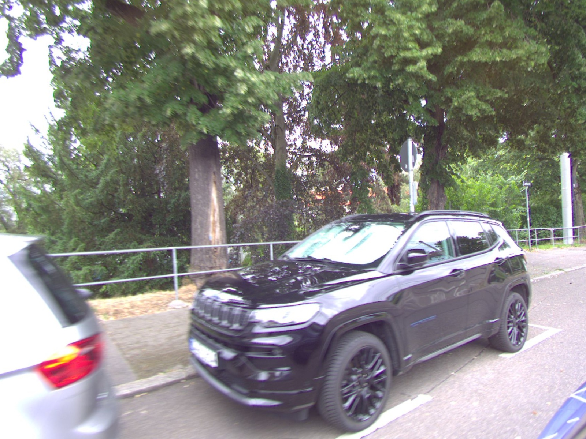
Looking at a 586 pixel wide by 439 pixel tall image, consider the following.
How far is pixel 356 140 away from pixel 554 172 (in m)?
15.9

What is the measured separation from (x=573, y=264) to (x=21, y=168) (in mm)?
20343

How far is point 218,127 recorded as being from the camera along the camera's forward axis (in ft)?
20.3

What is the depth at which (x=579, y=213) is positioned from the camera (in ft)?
71.6

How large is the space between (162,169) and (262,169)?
174 inches

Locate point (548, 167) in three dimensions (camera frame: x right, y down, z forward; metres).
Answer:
(15.19, -2.99, 21.65)

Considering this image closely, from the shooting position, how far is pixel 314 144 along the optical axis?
18029mm

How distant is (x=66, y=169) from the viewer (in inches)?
572

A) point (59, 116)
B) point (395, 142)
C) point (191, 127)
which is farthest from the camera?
point (395, 142)

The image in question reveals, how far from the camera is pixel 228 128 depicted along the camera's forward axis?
610 centimetres

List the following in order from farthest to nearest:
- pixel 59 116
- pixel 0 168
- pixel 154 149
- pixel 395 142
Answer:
pixel 0 168 > pixel 154 149 > pixel 395 142 > pixel 59 116

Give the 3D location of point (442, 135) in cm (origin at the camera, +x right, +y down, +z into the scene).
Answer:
(419, -228, 1018)

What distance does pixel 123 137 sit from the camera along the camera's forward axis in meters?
15.8

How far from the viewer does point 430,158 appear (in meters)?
11.6

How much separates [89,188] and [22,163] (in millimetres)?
3957

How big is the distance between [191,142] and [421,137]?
28.3ft

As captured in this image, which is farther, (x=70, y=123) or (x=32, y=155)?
(x=32, y=155)

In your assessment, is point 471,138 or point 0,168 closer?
point 471,138

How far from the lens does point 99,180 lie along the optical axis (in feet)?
44.0

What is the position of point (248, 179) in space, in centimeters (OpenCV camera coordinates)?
(-225, -196, 1845)

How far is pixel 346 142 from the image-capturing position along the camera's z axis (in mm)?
13685

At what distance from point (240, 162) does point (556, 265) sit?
13.2 m

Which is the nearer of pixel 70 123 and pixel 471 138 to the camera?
pixel 70 123
